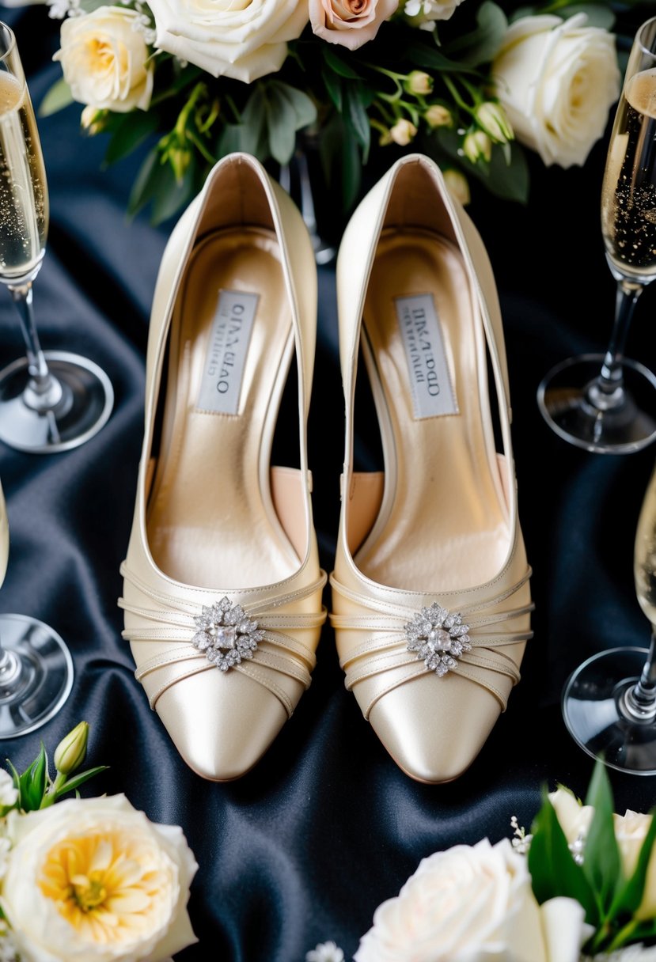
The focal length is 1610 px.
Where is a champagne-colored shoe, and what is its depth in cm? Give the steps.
Pixel: (225, 481)
Edge pixels: (215, 779), (235, 154)
Apparent span = sqrt((235 - 215)**2 + (779 - 154)**2) = 625 px
Physical span ~ 25.9 cm
Depth = focal length * physical span / apparent span = 1610 * 25.9 / 625 = 66.7 cm
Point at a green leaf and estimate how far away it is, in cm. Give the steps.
Pixel: (602, 844)
Edge pixels: (598, 761), (606, 917)
Apparent span = sqrt((606 - 598)**2 + (917 - 761)**2) = 156 px
Physical span ~ 4.9 cm
Depth = focal length * physical span / apparent span = 1610 * 4.9 / 156 = 50.6 cm
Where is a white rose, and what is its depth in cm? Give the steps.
Pixel: (558, 85)
Edge pixels: (548, 16), (567, 165)
Apparent span = sqrt((567 - 548)**2 + (165 - 16)**2) = 150 px
Physical span ~ 6.4 cm
Depth = focal length * physical span / apparent span = 1610 * 6.4 / 150 = 68.7 cm
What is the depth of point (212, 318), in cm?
70.7
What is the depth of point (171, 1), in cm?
62.8
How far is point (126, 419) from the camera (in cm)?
72.7
